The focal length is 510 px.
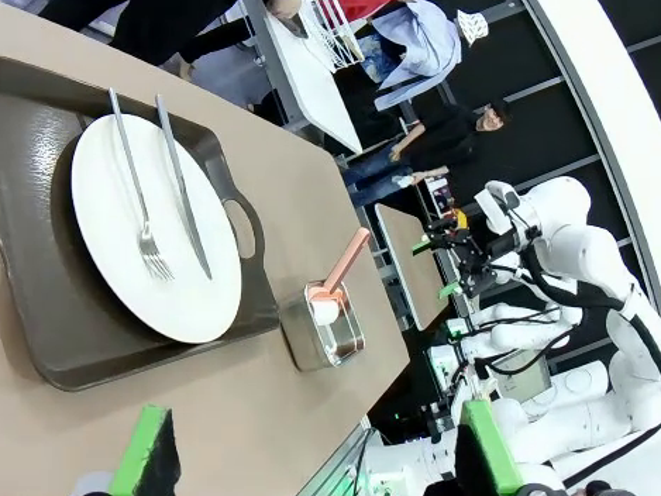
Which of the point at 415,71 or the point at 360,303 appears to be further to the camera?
the point at 415,71

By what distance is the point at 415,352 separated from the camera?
7.137 feet

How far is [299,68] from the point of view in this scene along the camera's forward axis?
145.9 centimetres

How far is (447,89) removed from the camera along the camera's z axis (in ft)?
16.601

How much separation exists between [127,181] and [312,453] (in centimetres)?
41.8

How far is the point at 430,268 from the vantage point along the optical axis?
9.444ft

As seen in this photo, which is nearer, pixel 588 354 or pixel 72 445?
pixel 72 445

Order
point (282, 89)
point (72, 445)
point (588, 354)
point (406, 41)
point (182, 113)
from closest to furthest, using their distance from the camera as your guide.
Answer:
point (72, 445), point (182, 113), point (282, 89), point (406, 41), point (588, 354)

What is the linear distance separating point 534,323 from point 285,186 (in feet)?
5.491

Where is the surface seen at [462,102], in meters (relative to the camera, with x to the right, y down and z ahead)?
(1.368, -1.509, 5.037)

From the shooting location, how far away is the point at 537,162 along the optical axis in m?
4.818

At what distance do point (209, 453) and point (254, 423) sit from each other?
97 mm

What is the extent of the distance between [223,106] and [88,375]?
1.881ft

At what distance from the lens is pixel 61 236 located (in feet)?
1.287

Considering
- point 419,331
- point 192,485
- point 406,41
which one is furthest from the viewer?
point 406,41

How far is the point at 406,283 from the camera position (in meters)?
2.239

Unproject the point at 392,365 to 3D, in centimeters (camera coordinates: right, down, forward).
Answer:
(14.2, 26.6, 113.6)

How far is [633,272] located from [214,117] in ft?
16.341

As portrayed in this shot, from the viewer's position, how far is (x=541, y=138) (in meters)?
4.787

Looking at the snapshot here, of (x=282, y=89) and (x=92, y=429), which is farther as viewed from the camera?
(x=282, y=89)

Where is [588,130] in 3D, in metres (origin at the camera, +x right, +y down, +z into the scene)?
(2.582, -1.197, 4.611)

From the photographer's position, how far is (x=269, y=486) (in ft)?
1.740

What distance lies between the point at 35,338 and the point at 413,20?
122.68 inches
